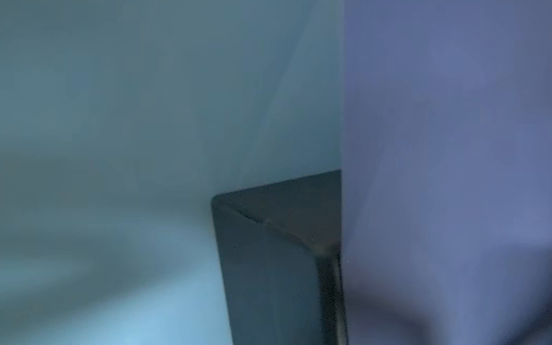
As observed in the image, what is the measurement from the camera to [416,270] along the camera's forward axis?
0.283 feet

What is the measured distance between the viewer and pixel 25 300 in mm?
116

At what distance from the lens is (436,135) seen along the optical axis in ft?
0.263

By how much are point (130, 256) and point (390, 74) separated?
0.099m

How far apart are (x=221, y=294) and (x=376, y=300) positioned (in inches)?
2.97

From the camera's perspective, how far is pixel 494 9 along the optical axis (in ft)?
0.264

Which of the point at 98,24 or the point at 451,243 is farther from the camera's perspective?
the point at 98,24

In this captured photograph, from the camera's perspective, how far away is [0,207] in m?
0.113

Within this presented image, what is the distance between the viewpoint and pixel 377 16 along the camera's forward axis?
70 mm

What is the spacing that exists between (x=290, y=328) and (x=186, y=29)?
94 millimetres

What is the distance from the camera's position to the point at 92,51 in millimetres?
118

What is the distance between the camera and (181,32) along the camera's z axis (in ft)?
0.421

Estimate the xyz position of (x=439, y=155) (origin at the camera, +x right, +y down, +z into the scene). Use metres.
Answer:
(0.040, -0.004, 0.082)

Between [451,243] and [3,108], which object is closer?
[451,243]

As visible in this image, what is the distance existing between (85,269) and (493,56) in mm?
130

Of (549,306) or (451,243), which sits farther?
(549,306)

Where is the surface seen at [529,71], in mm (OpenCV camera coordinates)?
(71, -27, 88)
